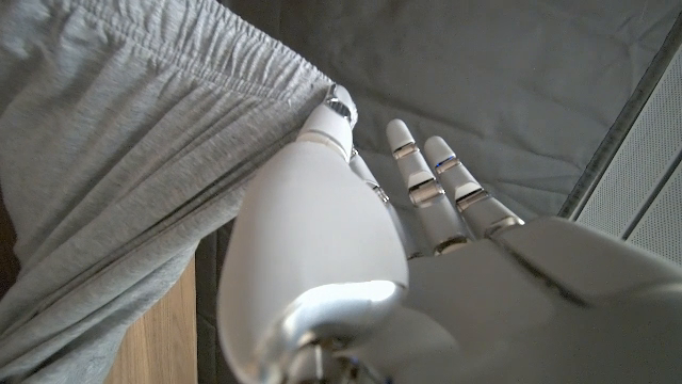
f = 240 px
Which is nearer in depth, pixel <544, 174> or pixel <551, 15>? Pixel <551, 15>
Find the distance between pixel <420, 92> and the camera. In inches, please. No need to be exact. 17 inches
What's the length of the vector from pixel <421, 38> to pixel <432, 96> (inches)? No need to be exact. 3 inches
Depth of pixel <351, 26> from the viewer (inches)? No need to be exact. 15 inches
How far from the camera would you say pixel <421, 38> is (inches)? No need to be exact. 15 inches
